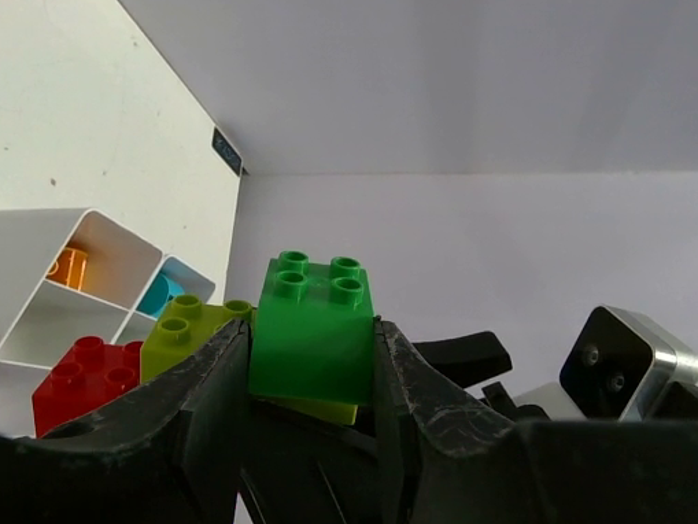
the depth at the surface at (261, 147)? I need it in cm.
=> around 85.4 centimetres
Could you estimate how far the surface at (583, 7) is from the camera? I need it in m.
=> around 0.530 metres
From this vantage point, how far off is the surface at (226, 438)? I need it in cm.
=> around 10.7 centimetres
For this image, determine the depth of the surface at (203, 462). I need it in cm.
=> around 8.9 centimetres
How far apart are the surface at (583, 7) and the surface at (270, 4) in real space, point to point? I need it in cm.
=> around 30.8 centimetres
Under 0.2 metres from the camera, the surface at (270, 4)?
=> no
